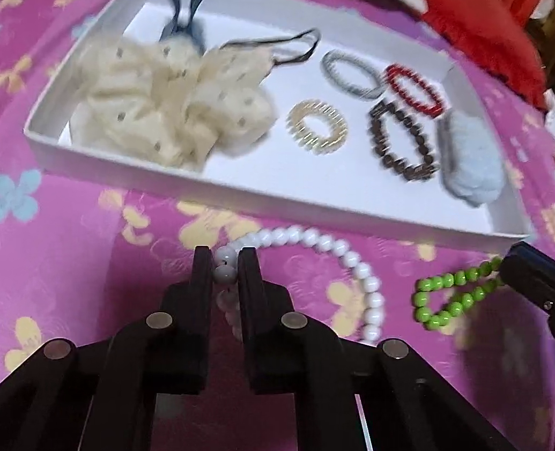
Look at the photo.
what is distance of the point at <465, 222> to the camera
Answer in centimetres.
23.0 cm
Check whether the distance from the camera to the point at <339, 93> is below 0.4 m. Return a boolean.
true
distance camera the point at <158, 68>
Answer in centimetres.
16.4 cm
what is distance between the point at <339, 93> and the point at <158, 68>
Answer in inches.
5.7 in
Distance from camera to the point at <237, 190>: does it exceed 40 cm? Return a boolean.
false
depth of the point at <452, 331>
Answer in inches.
7.3 in
